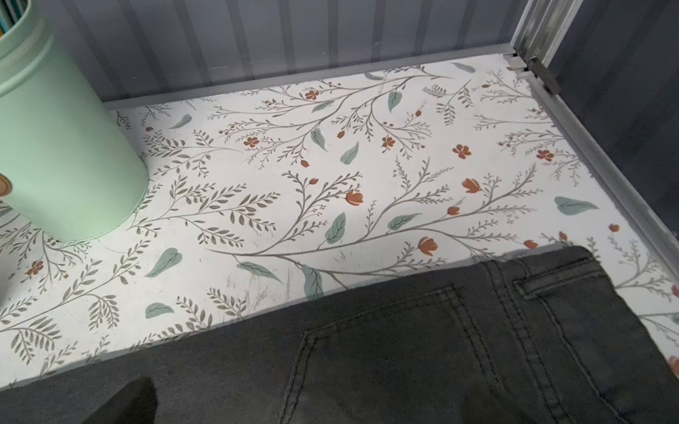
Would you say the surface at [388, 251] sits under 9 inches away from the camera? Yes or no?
no
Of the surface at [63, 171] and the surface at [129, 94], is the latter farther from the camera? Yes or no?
yes
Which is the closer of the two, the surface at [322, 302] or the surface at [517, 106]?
Going with the surface at [322, 302].
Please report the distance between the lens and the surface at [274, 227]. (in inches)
Its depth is about 11.5 inches.
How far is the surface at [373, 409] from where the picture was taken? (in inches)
8.4 inches from the camera.
